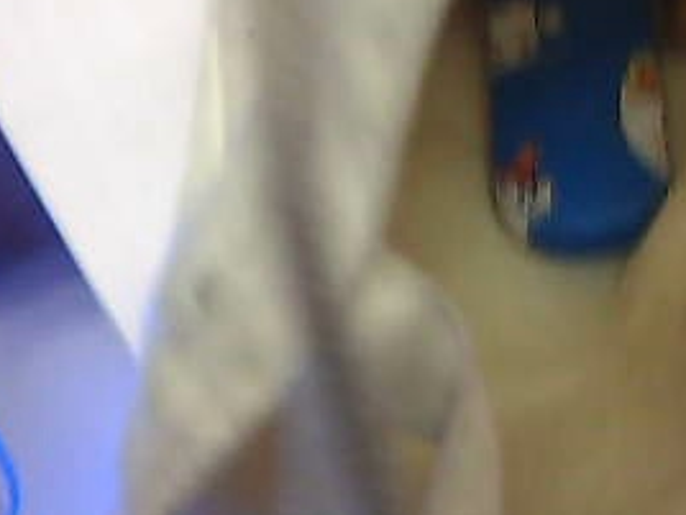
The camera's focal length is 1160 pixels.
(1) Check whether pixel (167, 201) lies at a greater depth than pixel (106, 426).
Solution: No.
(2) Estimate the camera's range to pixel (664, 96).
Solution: About 16.2 inches from the camera.
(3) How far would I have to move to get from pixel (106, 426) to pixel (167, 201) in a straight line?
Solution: Estimated: 34.0 inches.
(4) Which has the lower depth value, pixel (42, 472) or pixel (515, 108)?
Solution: Pixel (515, 108) sits closer.
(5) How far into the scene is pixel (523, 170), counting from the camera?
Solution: Roughly 15.4 inches from the viewpoint.
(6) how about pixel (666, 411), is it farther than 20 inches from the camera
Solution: No.
